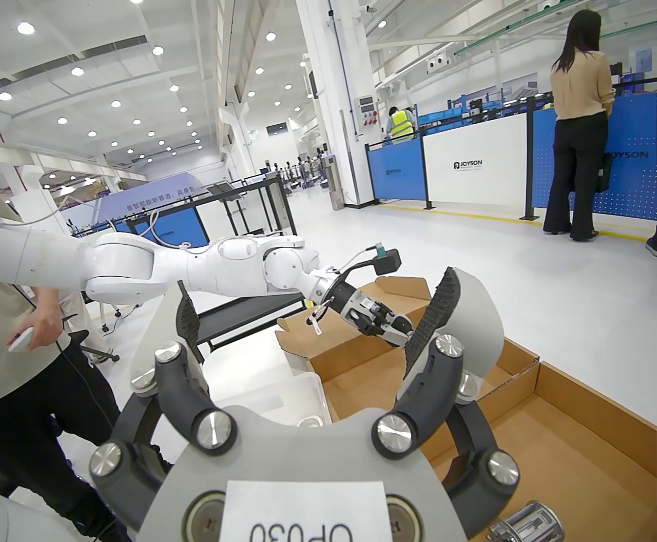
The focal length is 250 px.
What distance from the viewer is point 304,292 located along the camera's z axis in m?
0.45

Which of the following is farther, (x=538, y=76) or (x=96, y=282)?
(x=538, y=76)

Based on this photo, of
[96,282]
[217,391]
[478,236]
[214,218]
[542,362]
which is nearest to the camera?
[542,362]

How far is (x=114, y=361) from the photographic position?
2242 mm

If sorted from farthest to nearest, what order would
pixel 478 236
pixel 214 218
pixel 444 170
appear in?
pixel 444 170
pixel 214 218
pixel 478 236

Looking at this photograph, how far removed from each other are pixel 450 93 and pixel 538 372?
6409 millimetres

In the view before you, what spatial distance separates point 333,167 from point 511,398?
4.89 m

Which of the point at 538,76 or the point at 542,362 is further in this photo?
the point at 538,76

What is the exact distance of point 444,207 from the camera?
12.602ft

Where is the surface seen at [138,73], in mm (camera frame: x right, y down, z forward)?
(-3129, -3523, 4131)

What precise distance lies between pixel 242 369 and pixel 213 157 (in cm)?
647.0

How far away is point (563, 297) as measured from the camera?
147.3 centimetres

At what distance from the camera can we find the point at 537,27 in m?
3.49

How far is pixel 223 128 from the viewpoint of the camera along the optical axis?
5594 mm

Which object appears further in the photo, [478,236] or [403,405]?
[478,236]

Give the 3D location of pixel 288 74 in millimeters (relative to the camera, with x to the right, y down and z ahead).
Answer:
(-625, -4541, 5509)

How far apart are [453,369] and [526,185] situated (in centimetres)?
359.6

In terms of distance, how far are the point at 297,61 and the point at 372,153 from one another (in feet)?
9.32

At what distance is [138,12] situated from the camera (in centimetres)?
298.1

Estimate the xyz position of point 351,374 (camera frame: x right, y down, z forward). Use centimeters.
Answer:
(7.2, 21.6, 50.8)

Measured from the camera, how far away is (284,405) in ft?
1.37

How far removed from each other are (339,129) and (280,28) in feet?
6.83

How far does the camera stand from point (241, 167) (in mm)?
5655
